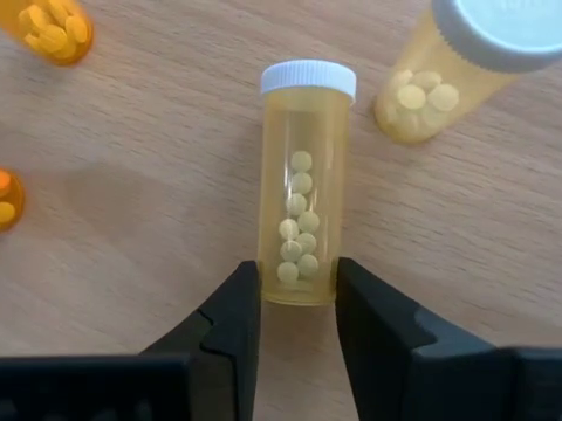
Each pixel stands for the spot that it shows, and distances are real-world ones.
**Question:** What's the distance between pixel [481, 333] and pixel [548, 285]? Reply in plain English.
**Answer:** About 2.5 cm, straight-line.

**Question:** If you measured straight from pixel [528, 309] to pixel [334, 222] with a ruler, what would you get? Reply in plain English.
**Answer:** It comes to 6.8 cm.

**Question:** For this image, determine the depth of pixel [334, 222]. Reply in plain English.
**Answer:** Estimated at 10.5 cm.

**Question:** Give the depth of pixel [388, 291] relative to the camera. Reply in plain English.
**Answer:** 8.4 cm or so.

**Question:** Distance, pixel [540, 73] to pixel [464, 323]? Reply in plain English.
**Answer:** 8.2 cm

